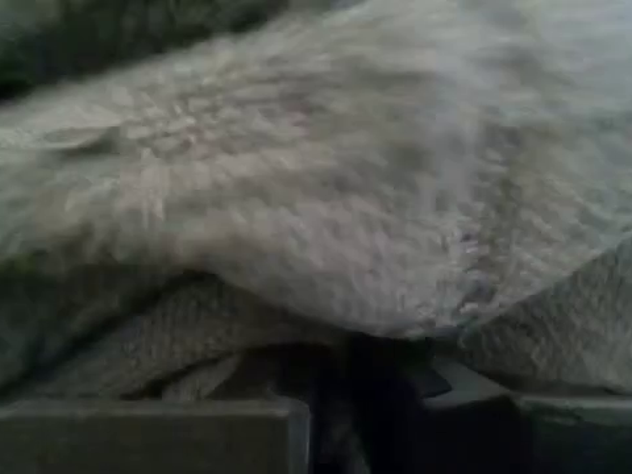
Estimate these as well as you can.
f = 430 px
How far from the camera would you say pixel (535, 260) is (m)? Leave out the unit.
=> 0.083
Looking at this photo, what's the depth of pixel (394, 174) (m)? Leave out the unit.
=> 0.081
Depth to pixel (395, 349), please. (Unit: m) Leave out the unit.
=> 0.075
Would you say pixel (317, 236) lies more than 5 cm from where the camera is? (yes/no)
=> yes
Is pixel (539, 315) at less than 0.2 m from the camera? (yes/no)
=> yes
